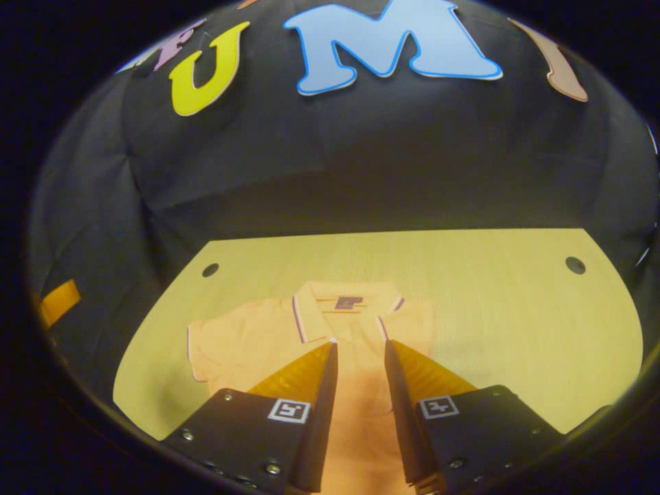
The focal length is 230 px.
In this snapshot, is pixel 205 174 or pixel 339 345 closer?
pixel 339 345

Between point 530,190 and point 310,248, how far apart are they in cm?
53.5

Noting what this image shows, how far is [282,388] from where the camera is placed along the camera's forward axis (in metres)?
0.09

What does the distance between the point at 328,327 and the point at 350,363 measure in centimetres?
7.4

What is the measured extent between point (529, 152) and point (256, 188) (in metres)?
0.62

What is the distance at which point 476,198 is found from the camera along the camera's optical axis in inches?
14.87

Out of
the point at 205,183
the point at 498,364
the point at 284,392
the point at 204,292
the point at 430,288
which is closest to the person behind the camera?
the point at 284,392

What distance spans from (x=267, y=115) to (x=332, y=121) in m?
0.15

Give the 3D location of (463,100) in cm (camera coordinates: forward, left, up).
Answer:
(24.8, -22.0, 30.2)

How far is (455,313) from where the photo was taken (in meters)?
0.27

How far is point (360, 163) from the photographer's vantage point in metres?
0.40

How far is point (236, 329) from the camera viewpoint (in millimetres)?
334

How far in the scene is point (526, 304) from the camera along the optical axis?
231 millimetres

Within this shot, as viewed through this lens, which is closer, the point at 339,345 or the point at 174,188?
the point at 339,345

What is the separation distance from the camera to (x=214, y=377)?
25.3cm

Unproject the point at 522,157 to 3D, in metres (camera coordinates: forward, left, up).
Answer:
(0.273, -0.369, 0.211)

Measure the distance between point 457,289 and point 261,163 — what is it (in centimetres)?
49.7

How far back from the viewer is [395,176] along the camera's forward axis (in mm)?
403

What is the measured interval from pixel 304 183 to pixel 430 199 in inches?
10.86

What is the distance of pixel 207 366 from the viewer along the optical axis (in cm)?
27.8

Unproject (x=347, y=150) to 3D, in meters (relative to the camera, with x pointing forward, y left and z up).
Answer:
(0.389, -0.029, 0.215)

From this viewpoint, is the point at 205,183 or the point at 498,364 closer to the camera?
the point at 498,364

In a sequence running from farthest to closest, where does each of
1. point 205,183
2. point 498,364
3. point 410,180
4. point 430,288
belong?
point 205,183, point 410,180, point 430,288, point 498,364
